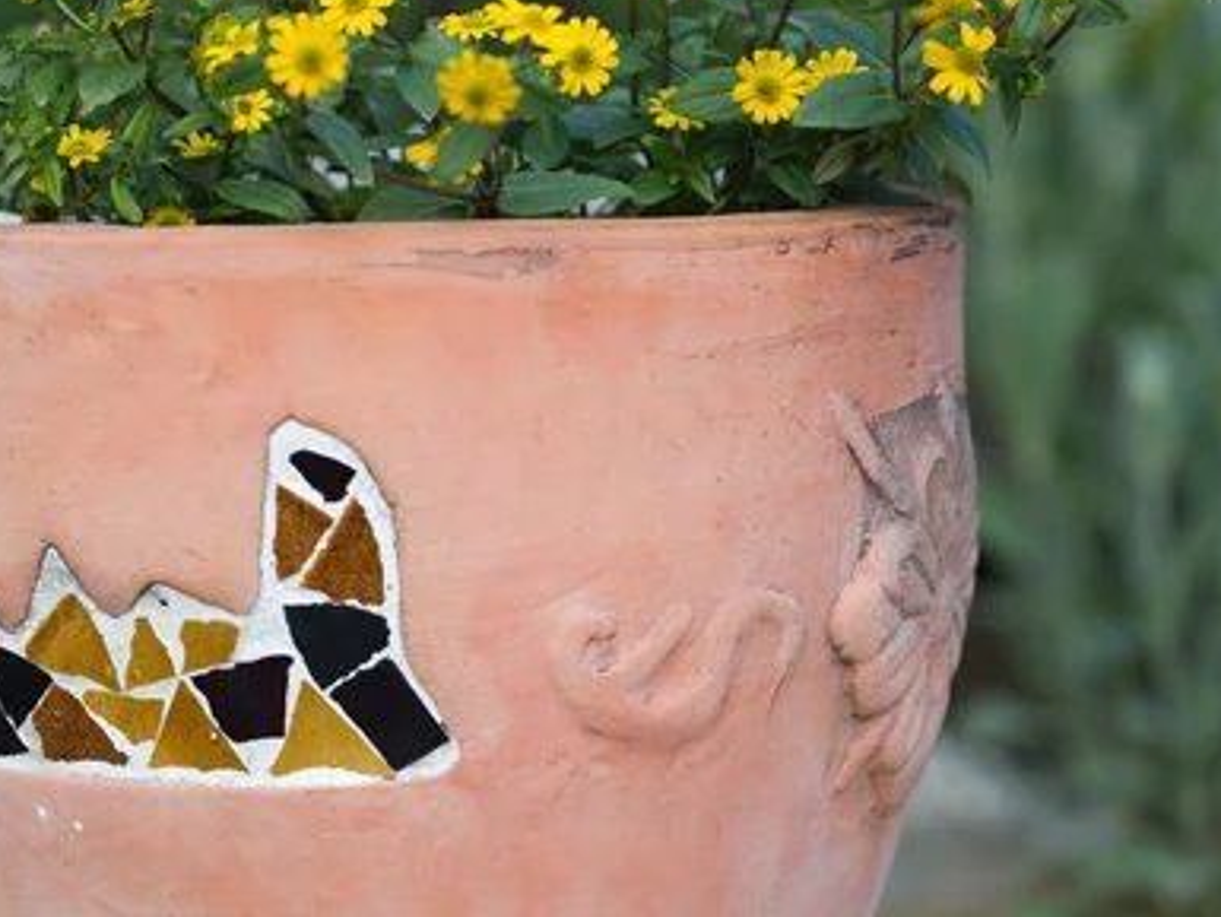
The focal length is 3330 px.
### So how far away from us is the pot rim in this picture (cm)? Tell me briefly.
It's about 80.5cm away.

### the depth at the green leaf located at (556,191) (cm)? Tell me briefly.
It's roughly 83.7cm from the lens.

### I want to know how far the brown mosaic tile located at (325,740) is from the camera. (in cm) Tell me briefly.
Somewhere near 81.5cm.

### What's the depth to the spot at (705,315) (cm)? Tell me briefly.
It's about 81.9cm away.

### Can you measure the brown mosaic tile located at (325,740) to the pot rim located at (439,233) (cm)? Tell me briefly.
I get 12.7cm.

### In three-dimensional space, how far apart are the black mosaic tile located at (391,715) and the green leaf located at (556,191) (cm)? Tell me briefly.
Around 13.7cm, point to point.

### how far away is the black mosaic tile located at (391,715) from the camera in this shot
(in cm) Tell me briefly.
Around 81.3cm.

